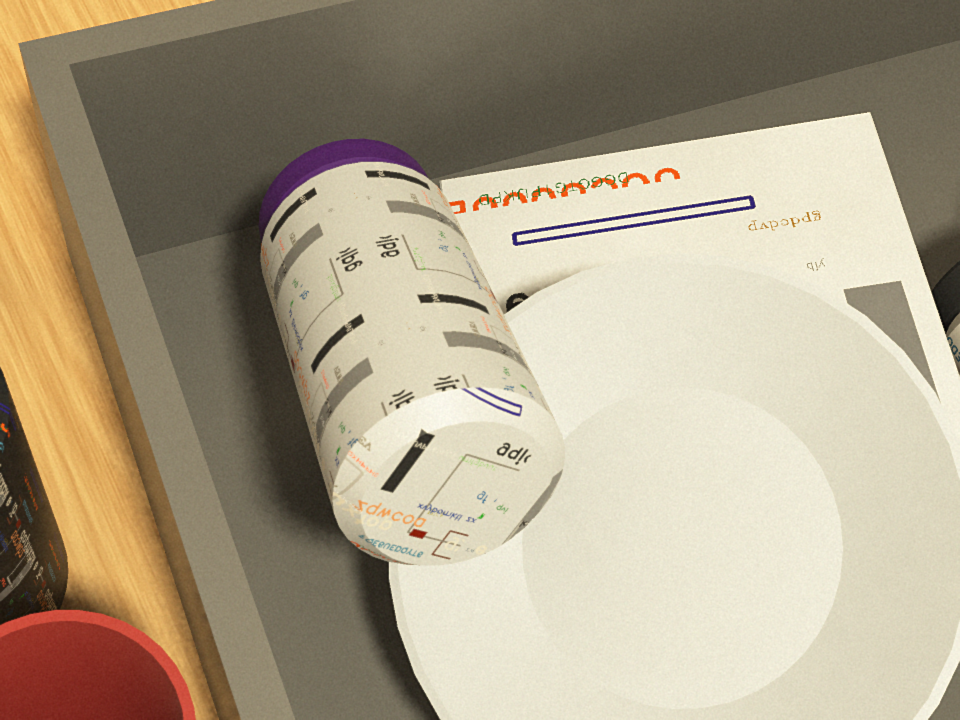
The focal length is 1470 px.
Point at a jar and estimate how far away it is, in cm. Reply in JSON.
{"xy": [403, 359], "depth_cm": 37.5}
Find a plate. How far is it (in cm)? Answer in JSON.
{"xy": [709, 515], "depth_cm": 44.5}
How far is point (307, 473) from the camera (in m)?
0.529
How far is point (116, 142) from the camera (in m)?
0.500
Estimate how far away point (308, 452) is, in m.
0.533
